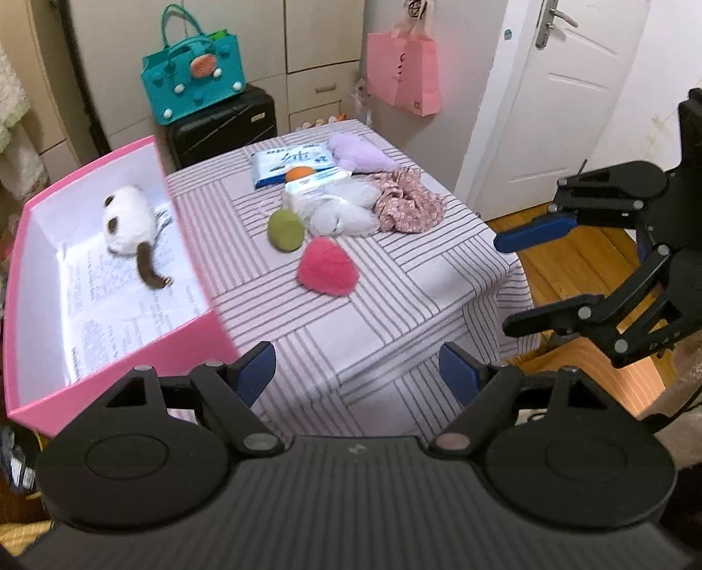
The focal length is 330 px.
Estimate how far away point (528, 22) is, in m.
0.614
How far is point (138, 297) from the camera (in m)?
0.309
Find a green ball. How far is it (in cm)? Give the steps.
Location: (285, 228)
Edge pixels: (275, 211), (295, 251)
Size in the image = √((295 − 275)² + (251 − 211)²) = 45 px
True size ≈ 5.0 cm
Distance from the camera = focal length × true size ÷ size in the image = 330 × 5.0 ÷ 45 = 36.7 cm
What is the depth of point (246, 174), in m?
0.451
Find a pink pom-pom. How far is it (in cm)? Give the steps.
Location: (327, 267)
Edge pixels: (301, 257), (358, 279)
Size in the image = √((358 − 301)² + (279 − 257)²) = 61 px
True size ≈ 6.1 cm
Distance from the camera = focal length × true size ÷ size in the image = 330 × 6.1 ÷ 61 = 33.0 cm
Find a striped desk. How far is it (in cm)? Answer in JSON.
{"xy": [395, 280], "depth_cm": 35.3}
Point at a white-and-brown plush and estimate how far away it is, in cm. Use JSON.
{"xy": [130, 223], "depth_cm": 30.8}
